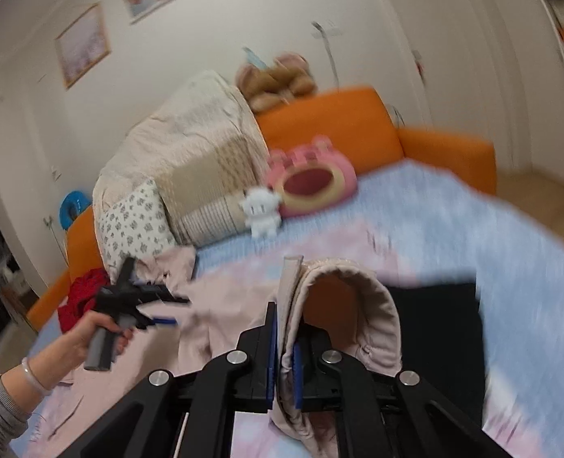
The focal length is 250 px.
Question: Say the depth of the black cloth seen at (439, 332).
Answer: 24.2 centimeters.

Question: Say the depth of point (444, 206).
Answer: 54.3 centimeters.

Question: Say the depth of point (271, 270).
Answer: 65.0 centimeters.

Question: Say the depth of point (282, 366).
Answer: 8.6 centimeters.

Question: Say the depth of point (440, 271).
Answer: 38.7 centimeters.

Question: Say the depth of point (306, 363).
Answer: 7.5 centimeters.

